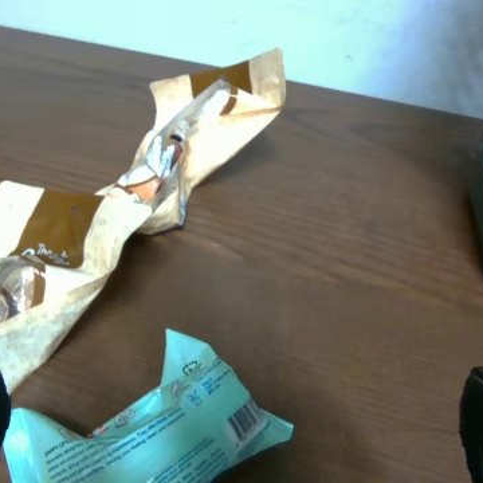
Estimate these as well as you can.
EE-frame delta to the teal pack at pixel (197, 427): left 0.006 metres, then down 0.083 metres, then forward 0.063 metres
